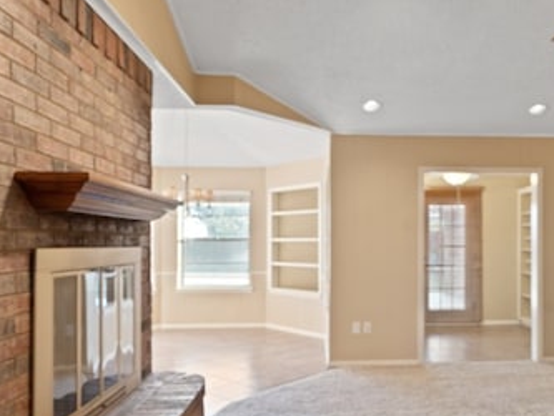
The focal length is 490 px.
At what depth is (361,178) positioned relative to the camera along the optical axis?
499cm

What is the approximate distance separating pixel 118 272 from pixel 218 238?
191 inches

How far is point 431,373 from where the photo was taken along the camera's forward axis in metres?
4.38

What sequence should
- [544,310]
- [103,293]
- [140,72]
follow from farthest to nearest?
1. [544,310]
2. [140,72]
3. [103,293]

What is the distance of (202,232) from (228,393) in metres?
3.73

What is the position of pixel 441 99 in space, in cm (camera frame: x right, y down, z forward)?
(150, -98, 437)

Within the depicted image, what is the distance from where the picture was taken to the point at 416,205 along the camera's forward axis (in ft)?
16.1

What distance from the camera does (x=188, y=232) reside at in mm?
7580

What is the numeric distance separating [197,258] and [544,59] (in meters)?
5.40

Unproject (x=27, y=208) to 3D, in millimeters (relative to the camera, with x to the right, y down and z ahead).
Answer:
(-891, 17, 1992)

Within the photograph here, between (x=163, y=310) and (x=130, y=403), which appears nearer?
(x=130, y=403)

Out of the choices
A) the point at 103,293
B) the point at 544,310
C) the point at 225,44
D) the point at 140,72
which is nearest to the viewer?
the point at 103,293

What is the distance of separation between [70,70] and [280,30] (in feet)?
5.67

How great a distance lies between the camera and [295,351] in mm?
5584

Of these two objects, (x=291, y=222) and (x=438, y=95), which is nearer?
(x=438, y=95)

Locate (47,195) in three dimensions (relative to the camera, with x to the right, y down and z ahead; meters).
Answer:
(-0.80, -0.03, 1.95)

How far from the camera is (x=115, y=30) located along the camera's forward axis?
2785 mm

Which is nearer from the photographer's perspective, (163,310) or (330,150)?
(330,150)

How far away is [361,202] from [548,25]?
89.1 inches

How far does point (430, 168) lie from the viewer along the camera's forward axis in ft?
16.3

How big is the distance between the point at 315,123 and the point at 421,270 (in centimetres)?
180

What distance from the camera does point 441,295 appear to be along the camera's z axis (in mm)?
6963

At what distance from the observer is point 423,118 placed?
470 centimetres
